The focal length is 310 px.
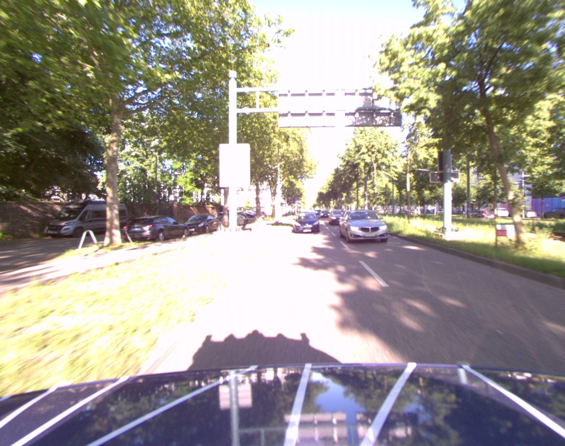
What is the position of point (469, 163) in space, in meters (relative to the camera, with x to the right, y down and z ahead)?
(20.07, -6.36, 30.77)

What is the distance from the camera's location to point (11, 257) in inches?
520

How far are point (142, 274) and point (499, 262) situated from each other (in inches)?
350

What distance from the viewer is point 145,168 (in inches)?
2141

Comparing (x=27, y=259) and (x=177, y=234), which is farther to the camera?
(x=177, y=234)

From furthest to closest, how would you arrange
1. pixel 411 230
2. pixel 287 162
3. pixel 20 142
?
pixel 287 162, pixel 20 142, pixel 411 230

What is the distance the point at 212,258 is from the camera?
988cm

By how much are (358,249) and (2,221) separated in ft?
72.5

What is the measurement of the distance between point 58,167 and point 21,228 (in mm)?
7624

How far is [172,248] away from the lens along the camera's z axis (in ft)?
41.4

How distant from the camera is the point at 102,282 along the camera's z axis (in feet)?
22.3

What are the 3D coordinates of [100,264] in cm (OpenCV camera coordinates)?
(-516, 117, 942)

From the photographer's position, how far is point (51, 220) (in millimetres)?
22931

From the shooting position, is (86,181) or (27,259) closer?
(27,259)

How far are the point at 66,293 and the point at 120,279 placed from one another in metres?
1.15

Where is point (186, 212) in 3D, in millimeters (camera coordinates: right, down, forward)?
(-12928, -1544, 43819)

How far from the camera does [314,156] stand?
56.4m

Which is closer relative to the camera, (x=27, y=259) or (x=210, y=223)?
(x=27, y=259)

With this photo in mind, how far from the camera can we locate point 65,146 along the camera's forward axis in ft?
99.0

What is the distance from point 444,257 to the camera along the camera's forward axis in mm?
9685

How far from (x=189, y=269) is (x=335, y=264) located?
13.4 ft

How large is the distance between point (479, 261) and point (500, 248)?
1186 millimetres

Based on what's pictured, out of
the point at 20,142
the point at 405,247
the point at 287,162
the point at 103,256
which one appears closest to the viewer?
the point at 103,256
